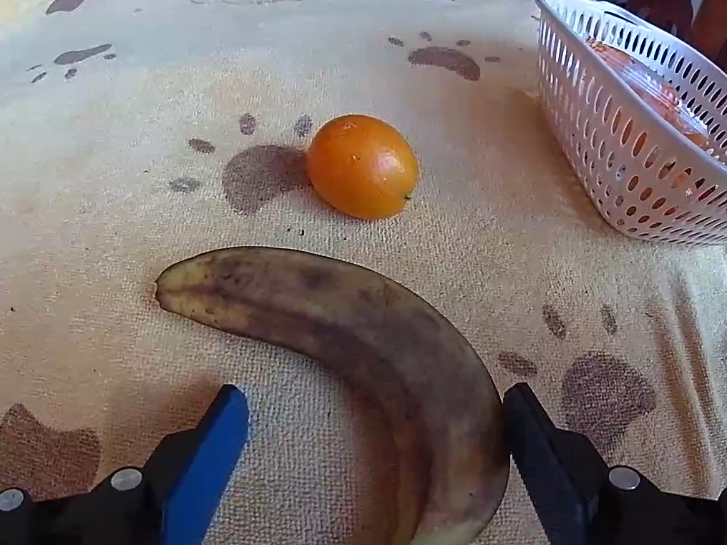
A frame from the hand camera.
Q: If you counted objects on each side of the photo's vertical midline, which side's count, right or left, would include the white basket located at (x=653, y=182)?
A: Right
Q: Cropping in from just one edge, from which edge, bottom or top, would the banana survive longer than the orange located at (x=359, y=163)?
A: Top
